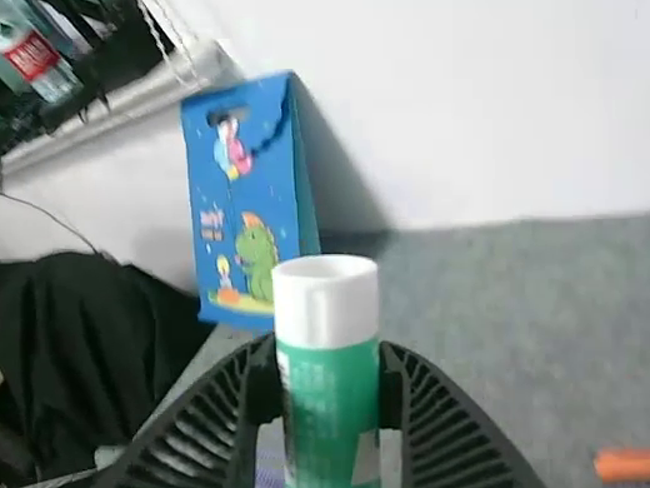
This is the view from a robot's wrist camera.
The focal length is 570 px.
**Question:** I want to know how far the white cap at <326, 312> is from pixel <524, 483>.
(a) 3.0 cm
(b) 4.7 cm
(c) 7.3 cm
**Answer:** (b) 4.7 cm

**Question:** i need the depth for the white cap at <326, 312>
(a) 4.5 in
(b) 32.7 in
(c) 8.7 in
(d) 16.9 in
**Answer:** (a) 4.5 in

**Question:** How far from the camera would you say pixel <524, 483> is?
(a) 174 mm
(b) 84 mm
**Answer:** (b) 84 mm

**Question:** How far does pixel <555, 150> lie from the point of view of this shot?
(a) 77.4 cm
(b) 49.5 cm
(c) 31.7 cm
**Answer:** (b) 49.5 cm

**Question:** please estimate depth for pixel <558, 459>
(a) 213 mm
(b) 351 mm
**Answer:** (b) 351 mm

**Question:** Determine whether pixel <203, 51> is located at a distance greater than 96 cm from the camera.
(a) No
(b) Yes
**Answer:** (a) No

